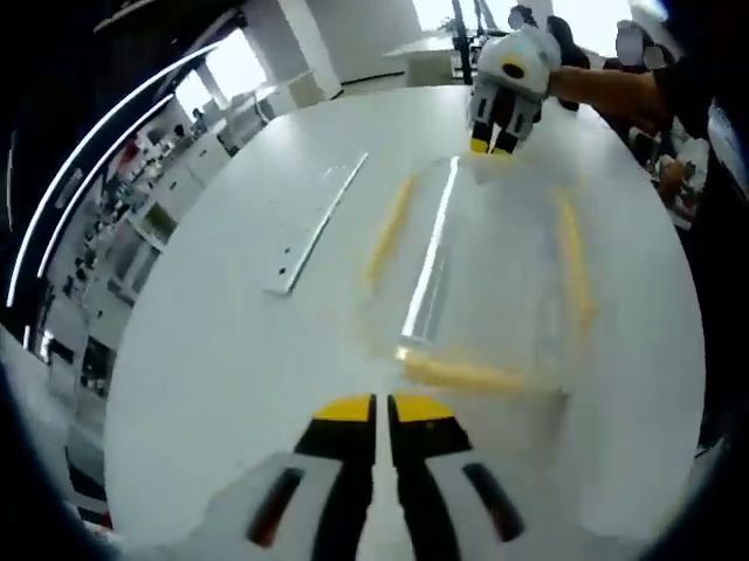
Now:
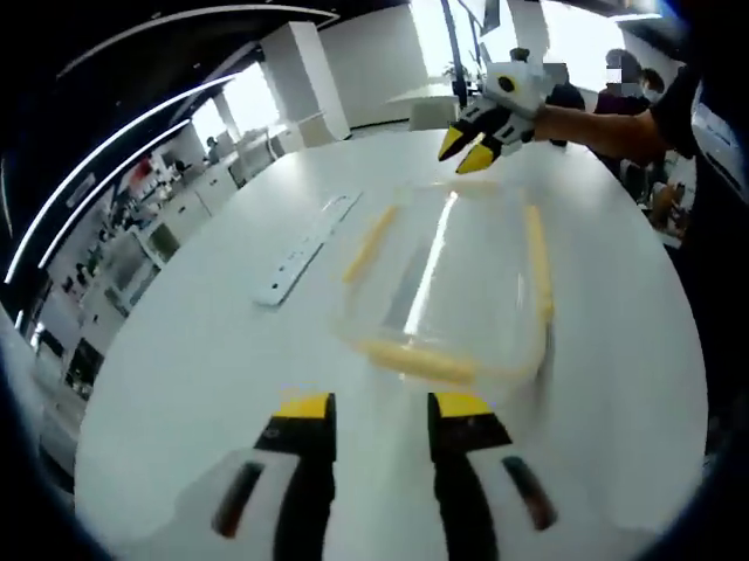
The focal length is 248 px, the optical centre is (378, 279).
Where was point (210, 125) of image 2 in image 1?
[194, 96]
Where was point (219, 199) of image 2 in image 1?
[211, 170]
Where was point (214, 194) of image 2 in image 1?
[205, 165]
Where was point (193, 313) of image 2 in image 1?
[199, 304]
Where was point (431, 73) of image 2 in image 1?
[425, 26]
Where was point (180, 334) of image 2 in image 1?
[188, 328]
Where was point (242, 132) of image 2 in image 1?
[229, 98]
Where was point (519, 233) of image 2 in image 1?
[536, 209]
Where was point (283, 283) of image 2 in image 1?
[291, 267]
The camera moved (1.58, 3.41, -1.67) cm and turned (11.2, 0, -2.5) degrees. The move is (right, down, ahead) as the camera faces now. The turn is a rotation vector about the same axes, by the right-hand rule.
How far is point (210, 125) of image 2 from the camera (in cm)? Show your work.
In image 1: (194, 96)
Lens distortion: too large to triangulate
Depth by eye ~ 400.7 cm
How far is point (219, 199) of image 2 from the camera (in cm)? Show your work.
In image 1: (211, 170)
Lens distortion: too large to triangulate
Depth by eye ~ 184.4 cm
